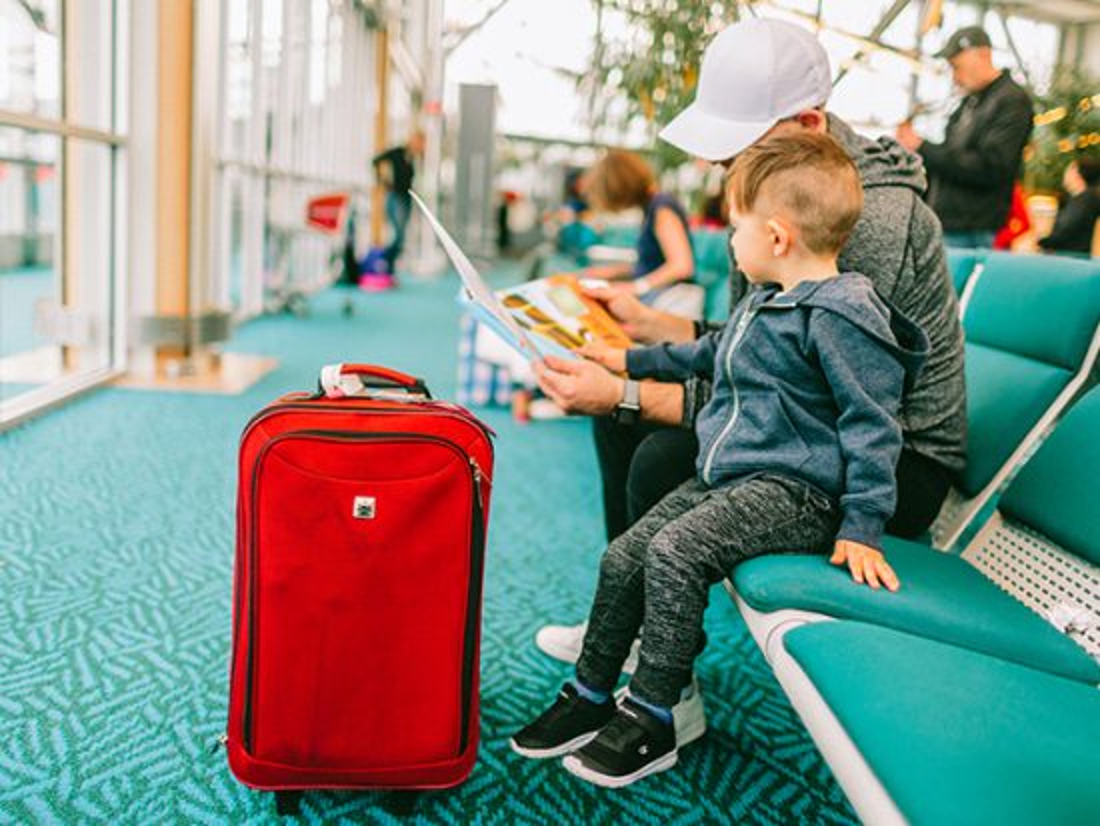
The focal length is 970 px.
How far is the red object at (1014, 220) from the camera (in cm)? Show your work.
Opposite edges: (1020, 182), (995, 248)
True size ≈ 37.3 cm
Size in pixels = √((1020 − 995)² + (248 − 182)²) = 71 px
Depth = focal length × true size ÷ size in pixels = 970 × 37.3 ÷ 71 = 509.6 cm
